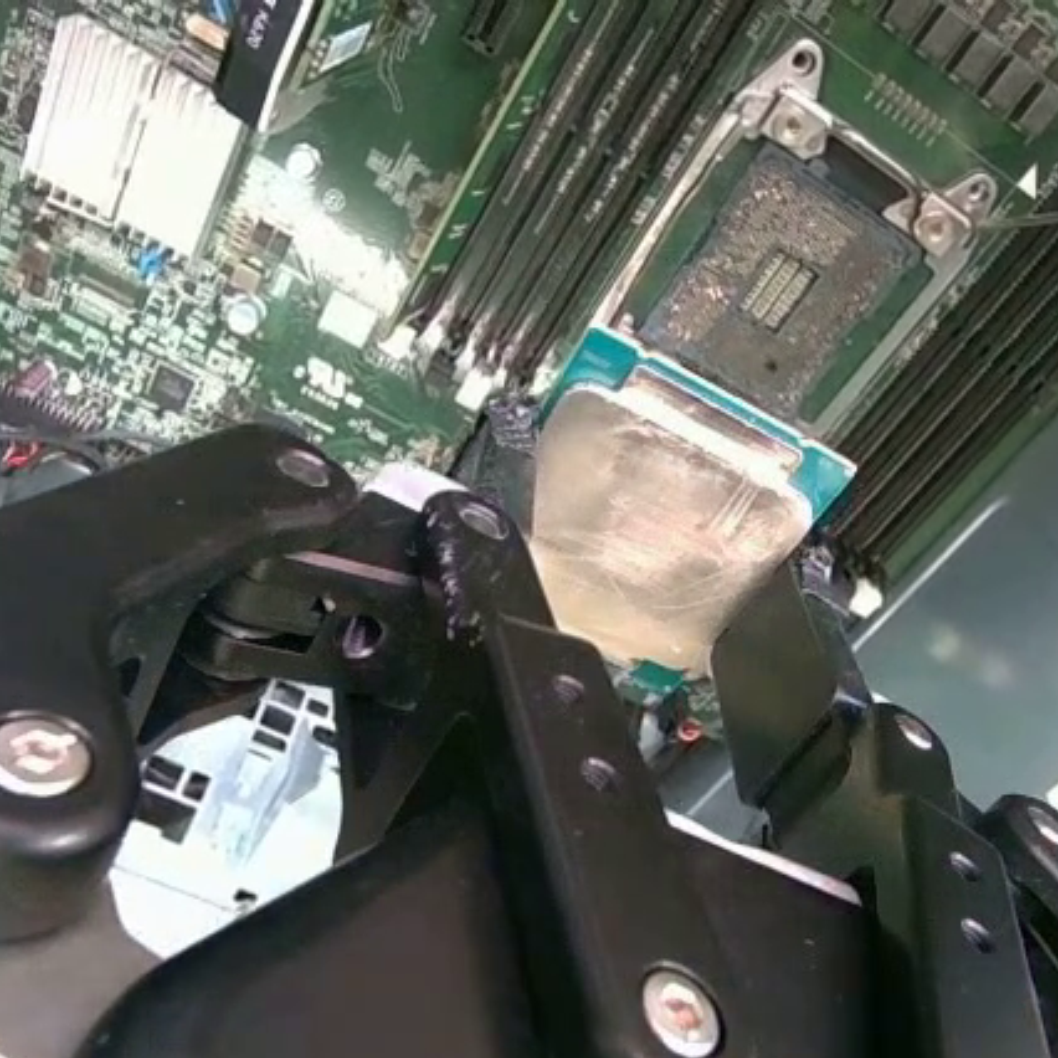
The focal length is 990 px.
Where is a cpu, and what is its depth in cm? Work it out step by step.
Position in the image: (664, 497)
Edges: (538, 444), (759, 577)
Span in pixels = √((759 - 538)² + (577 - 444)²) = 258 px
Actual span ≈ 4.0 cm
Distance = focal length × actual span / span in pixels = 990 × 4.0 / 258 = 15.3 cm
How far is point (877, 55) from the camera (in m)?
0.230
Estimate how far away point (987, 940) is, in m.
0.085
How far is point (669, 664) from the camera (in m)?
0.163
